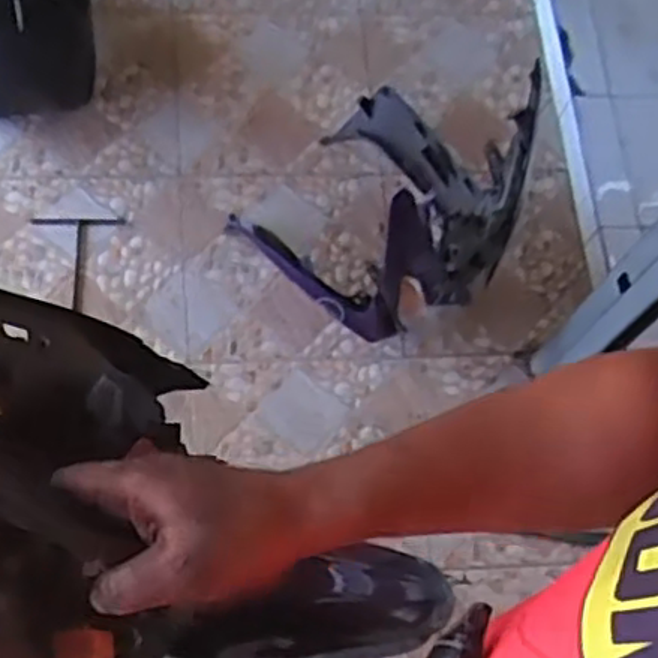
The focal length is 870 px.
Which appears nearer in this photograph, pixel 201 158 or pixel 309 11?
pixel 201 158

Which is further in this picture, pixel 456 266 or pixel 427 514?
pixel 456 266

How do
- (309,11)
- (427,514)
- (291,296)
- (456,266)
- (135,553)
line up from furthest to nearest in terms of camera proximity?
1. (309,11)
2. (291,296)
3. (456,266)
4. (427,514)
5. (135,553)

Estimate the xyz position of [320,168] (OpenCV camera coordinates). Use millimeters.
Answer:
(-29, -314, 1868)

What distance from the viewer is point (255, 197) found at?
180.4 centimetres

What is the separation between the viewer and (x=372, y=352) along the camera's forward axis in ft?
5.45

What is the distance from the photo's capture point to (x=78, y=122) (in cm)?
179.8

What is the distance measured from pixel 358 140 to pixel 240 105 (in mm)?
270

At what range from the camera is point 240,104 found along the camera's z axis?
6.305ft

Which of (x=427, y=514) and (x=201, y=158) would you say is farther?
(x=201, y=158)

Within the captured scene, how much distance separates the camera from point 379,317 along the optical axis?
1529 mm

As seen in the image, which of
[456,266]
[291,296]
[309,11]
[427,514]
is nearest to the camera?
[427,514]

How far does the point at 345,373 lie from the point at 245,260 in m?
0.30

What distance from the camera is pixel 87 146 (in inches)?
70.89

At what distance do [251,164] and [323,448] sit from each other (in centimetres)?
62.8

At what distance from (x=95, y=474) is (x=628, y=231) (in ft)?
5.35

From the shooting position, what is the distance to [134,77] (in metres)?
1.93

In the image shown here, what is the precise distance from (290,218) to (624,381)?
4.400ft

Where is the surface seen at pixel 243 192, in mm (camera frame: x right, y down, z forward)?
(-181, -263, 1812)

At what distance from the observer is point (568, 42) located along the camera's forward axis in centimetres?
204.1

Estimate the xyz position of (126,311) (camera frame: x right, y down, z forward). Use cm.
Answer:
(-39.6, -3.0, 167.2)

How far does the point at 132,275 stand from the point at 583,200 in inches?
36.15

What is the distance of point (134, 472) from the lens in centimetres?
40.1
